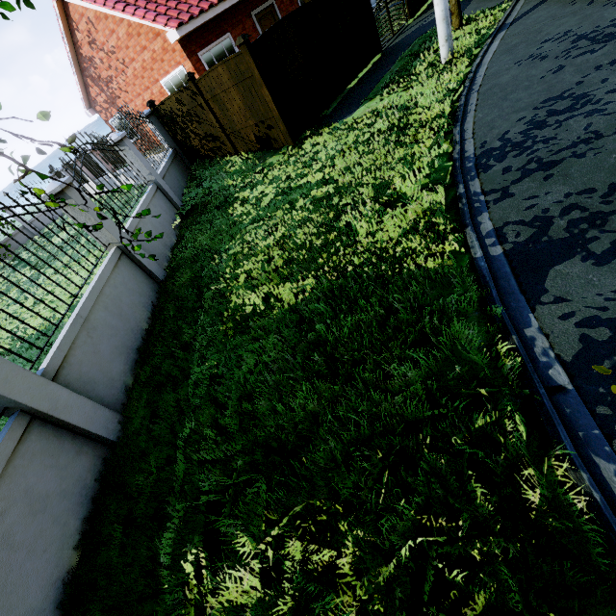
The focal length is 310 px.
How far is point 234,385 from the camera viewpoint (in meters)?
3.76

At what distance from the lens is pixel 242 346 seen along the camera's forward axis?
13.7 feet

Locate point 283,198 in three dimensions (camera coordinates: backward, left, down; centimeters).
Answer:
(-707, 56, -251)

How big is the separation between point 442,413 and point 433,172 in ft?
13.5

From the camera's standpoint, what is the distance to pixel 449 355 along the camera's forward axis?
2887 millimetres

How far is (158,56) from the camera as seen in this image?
482 inches

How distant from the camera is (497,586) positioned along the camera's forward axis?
1.86m

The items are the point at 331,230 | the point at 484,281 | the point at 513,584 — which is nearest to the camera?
the point at 513,584

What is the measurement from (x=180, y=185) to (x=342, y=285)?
9.00 meters

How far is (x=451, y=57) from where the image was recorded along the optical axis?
25.2ft

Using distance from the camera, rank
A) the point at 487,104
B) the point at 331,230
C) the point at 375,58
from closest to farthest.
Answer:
the point at 331,230
the point at 487,104
the point at 375,58

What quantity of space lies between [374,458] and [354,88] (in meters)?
11.3

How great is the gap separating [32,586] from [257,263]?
467 centimetres

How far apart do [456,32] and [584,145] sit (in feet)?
24.9

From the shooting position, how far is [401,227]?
447 centimetres

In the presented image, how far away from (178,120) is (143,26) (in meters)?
4.47

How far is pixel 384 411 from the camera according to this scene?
2.88 meters

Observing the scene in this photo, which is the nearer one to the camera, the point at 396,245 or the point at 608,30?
the point at 396,245

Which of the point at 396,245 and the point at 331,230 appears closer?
the point at 396,245

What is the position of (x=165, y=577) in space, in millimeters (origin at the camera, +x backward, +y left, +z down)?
(-2670, 1239, 2340)

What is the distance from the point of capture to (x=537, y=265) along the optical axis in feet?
10.4

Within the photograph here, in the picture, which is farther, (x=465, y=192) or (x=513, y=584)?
(x=465, y=192)

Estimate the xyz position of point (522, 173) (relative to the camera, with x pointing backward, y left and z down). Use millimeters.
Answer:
(-4117, -2863, -1795)
